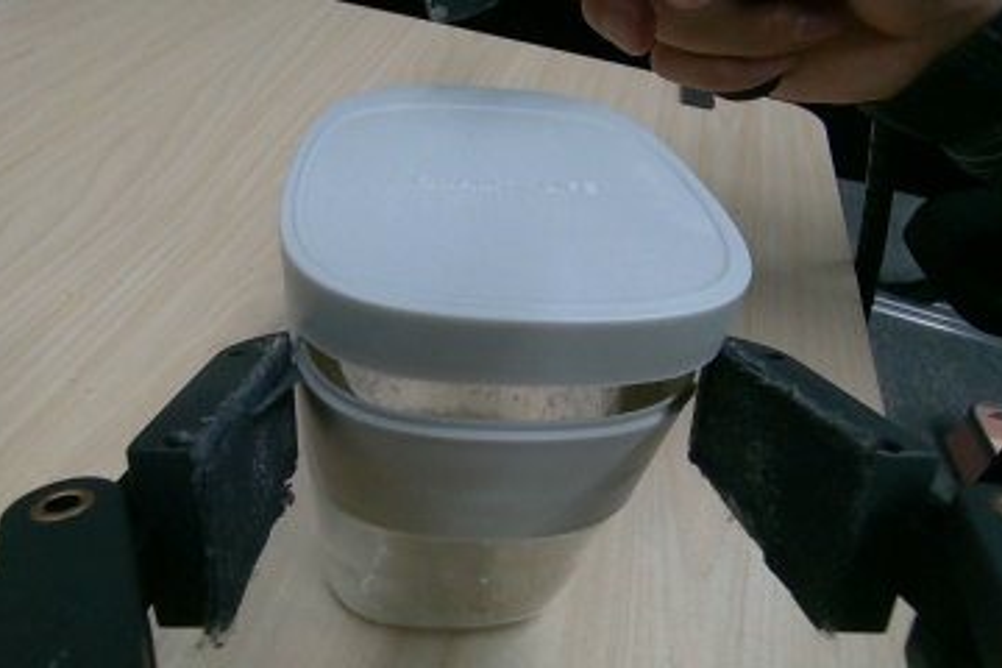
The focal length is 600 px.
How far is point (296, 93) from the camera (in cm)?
35.7
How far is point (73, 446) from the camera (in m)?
0.193
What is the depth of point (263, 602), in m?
0.167
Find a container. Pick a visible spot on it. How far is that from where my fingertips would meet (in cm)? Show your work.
Where the fingertips would meet: at (497, 368), depth ≈ 11.2 cm
Container: at (519, 257), depth ≈ 7.9 cm
Forward = object depth − fingertip depth = 7.9 − 11.2 = -3.3 cm
Right of the fingertips ≈ 0.0 cm
Down from the fingertips ≈ -1.7 cm
Distance = √(forward² + right² + down²) = √((-3.3)² + 0.0² + (-1.7)²) = 3.7 cm
